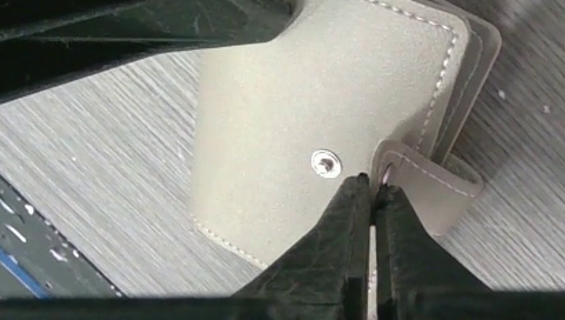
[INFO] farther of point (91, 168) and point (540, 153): point (91, 168)
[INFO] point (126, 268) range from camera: 29.9cm
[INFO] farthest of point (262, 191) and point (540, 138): point (262, 191)
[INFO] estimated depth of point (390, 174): 14.5cm
